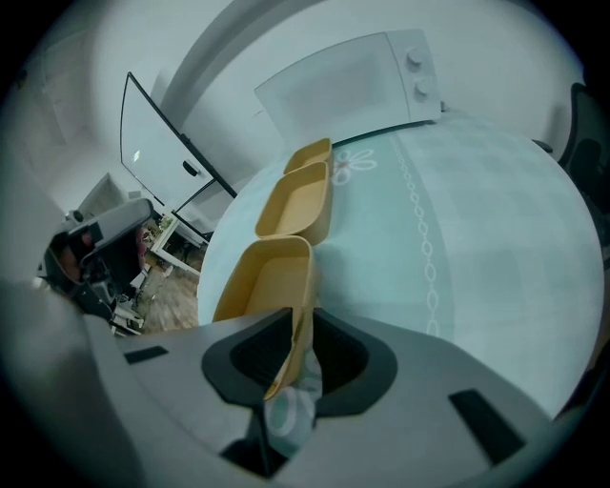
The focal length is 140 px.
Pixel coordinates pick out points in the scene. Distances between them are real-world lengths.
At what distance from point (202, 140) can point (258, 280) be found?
1273 mm

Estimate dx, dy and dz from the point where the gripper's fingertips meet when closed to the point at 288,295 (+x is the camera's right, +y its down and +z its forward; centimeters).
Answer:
(-1.1, 0.8, 4.8)

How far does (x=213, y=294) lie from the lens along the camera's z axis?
25.4 centimetres

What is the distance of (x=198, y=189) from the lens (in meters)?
0.865

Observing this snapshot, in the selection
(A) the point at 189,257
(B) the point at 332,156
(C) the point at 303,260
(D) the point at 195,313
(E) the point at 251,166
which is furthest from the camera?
(A) the point at 189,257

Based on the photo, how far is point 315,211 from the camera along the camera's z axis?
0.788 ft

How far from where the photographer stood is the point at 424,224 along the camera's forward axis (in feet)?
0.466

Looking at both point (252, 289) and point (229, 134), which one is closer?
point (252, 289)

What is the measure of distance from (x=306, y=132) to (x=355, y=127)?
13.8 cm

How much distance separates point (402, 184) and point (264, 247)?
0.226m

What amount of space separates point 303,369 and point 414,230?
0.192 metres

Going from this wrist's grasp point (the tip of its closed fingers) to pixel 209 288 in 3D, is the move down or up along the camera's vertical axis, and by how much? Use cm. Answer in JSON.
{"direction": "down", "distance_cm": 5.0}

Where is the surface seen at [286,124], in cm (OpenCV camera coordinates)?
(-5.2, -33.3, 34.3)

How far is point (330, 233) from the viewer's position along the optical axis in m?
0.204

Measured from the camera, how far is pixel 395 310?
0.113 metres

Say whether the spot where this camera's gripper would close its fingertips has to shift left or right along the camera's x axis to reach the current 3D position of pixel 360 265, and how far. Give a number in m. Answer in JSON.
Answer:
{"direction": "right", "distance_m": 0.071}

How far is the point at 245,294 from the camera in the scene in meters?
0.173

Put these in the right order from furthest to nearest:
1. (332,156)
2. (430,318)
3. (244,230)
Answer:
(244,230), (332,156), (430,318)

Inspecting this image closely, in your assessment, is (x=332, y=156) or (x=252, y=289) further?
(x=332, y=156)

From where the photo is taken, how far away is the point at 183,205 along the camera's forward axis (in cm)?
113.8

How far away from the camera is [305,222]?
0.777 feet

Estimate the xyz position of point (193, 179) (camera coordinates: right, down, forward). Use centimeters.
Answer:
(-75.4, -41.7, 78.9)

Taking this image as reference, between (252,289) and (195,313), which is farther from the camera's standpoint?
(195,313)

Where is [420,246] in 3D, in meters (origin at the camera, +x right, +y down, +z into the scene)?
(0.126, 0.006, 0.132)

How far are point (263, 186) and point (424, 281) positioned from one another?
489 millimetres

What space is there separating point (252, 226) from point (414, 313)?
0.336 meters

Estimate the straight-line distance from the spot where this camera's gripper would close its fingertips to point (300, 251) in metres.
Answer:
0.073
